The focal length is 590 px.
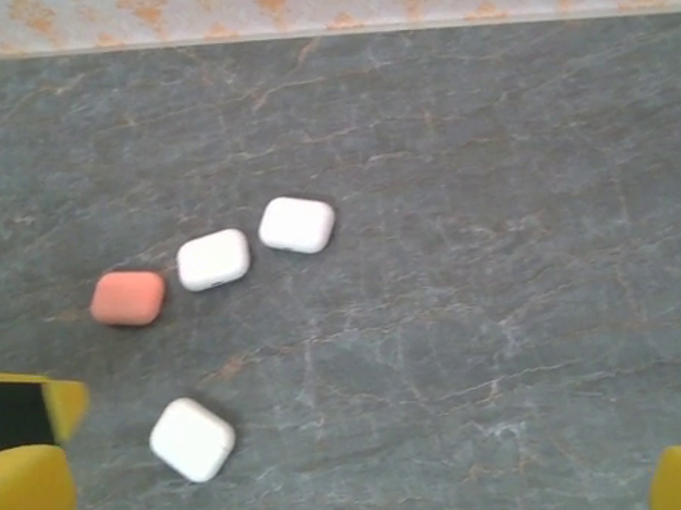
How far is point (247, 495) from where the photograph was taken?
40.3 centimetres

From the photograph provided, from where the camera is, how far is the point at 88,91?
0.635 m

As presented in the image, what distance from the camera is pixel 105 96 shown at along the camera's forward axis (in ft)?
2.051

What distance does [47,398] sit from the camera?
1.090 feet

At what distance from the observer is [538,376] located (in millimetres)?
391

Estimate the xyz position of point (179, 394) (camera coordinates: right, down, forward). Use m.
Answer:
(-0.122, 0.107, 0.450)

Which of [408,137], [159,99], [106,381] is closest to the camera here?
[106,381]

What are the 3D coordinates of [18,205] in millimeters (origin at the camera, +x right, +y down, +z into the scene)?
(-318, -50, 583)

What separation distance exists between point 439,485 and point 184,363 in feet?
0.704

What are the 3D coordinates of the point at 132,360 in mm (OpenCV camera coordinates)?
(-167, 85, 474)

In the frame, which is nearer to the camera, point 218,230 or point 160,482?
point 160,482

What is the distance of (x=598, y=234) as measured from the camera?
425 millimetres

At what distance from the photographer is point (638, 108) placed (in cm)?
46.3

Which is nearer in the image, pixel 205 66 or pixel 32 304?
pixel 32 304

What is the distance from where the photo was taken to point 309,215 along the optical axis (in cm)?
46.9

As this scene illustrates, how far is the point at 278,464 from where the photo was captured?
408 millimetres

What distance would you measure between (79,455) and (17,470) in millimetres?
415

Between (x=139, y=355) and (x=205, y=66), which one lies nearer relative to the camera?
(x=139, y=355)

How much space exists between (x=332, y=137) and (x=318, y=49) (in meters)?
0.113

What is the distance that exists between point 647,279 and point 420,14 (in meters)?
0.341

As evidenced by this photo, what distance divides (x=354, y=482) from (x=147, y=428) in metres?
0.166

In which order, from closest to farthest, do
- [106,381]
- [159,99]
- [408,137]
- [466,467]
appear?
[466,467], [106,381], [408,137], [159,99]

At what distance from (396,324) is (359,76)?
25.1 centimetres
